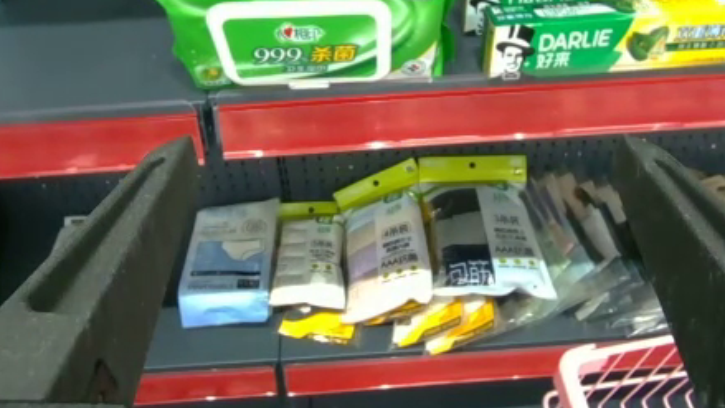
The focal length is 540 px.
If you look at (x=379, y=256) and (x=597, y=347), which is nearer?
(x=597, y=347)

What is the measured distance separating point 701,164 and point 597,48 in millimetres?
624

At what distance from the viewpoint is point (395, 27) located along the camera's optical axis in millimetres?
342

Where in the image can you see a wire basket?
(626, 405)

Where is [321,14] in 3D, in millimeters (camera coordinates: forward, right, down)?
(329, -25, -117)

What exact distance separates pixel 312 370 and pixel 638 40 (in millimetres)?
530

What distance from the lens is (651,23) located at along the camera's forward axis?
15.02 inches

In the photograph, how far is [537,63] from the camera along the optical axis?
389 millimetres

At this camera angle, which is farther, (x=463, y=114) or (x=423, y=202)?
(x=423, y=202)

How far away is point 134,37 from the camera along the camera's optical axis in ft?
1.53

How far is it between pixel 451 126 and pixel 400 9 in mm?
103

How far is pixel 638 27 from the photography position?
382 mm

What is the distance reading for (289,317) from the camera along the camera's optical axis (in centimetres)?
73.9

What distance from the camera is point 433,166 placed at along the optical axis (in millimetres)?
797

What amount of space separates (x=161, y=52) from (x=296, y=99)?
14.3 cm

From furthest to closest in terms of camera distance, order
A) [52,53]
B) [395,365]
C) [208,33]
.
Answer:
[395,365]
[52,53]
[208,33]

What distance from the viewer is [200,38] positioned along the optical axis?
0.35 metres

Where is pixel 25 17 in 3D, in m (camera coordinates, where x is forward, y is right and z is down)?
(0.495, -0.313, -0.174)
